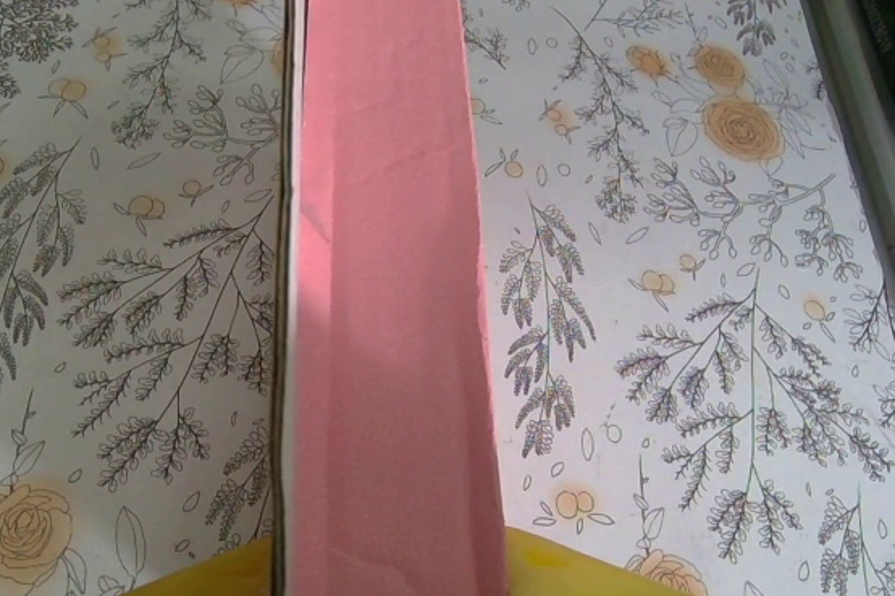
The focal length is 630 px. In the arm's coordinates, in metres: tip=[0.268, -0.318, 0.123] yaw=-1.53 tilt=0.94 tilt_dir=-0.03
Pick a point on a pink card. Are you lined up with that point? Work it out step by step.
Pink card: pixel (394, 564)
Going straight down, the gripper lands at: (395, 565)
Offset right in the picture ≈ -0.002 m
Offset up in the picture ≈ -0.004 m
Picture right, in the arm's axes = (cos(yaw), sin(yaw)) = (cos(-1.53), sin(-1.53)) = (0.041, -0.999)
Picture up, in the arm's axes = (-sin(yaw), cos(yaw)) = (0.999, 0.041)
Move = offset right * picture right + offset up * picture up = -0.002 * (0.041, -0.999) + (-0.004) * (0.999, 0.041) = (-0.004, 0.002) m
Goal = tip + move = (0.268, -0.318) + (-0.004, 0.002) = (0.264, -0.316) m
Distance to move = sqrt((-0.004)^2 + 0.002^2) = 0.004 m
Lined up (within 0.02 m)? 0.004 < 0.02, so yes
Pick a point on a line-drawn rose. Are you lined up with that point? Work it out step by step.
Line-drawn rose: pixel (742, 128)
Going straight down, the gripper lands at: (395, 565)
Offset right in the picture ≈ 0.179 m
Offset up in the picture ≈ 0.211 m
Picture right, in the arm's axes = (cos(yaw), sin(yaw)) = (cos(-1.53), sin(-1.53)) = (0.041, -0.999)
Picture up, in the arm's axes = (-sin(yaw), cos(yaw)) = (0.999, 0.041)
Move = offset right * picture right + offset up * picture up = 0.179 * (0.041, -0.999) + 0.211 * (0.999, 0.041) = (0.218, -0.170) m
Goal = tip + move = (0.268, -0.318) + (0.218, -0.170) = (0.486, -0.488) m
Distance to move = sqrt(0.218^2 + (-0.170)^2) = 0.276 m
Lined up (within 0.02 m)? 0.276 >= 0.02, so no
